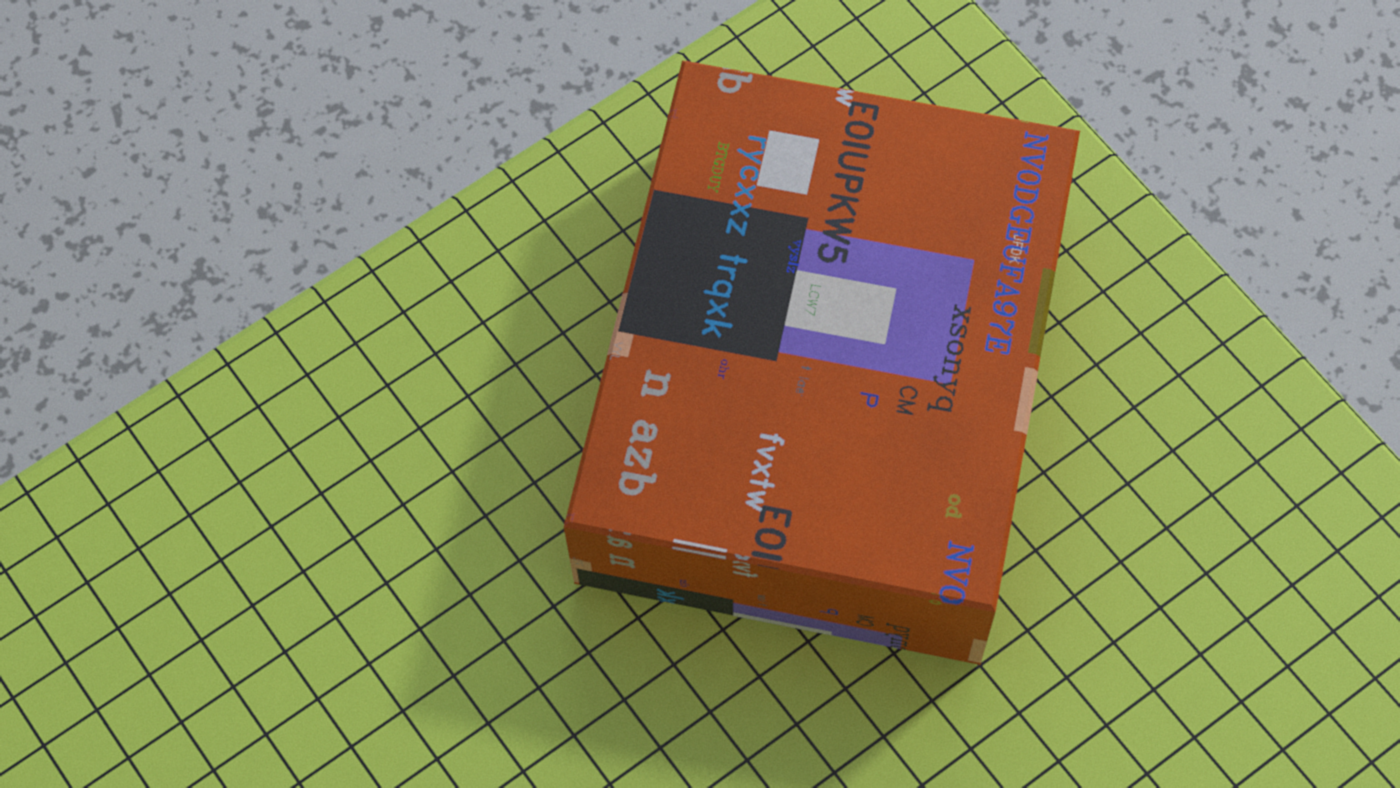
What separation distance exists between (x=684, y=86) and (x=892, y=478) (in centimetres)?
7.7

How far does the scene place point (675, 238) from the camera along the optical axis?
1.285 feet

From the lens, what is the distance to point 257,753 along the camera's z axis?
15.24 inches

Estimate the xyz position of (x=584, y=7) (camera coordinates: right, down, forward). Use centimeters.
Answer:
(-5.9, -19.7, 124.7)

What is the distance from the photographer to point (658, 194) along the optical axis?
0.395 m

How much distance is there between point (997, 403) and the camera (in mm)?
379

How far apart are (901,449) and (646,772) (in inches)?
2.55

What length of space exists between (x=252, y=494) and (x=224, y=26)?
881 millimetres

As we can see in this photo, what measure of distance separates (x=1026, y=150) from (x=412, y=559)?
0.120 meters

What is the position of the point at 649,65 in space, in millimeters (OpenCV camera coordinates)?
(-25, -165, 1232)

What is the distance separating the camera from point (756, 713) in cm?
38.8

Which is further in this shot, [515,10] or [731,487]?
[515,10]

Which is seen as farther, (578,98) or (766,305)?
(578,98)

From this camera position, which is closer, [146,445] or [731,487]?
[731,487]

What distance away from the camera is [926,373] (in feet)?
1.251

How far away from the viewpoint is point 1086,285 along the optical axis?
418mm

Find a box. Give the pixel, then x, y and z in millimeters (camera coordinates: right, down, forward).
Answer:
(825, 362), at (20, -5, 382)

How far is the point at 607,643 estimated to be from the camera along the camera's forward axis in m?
0.393
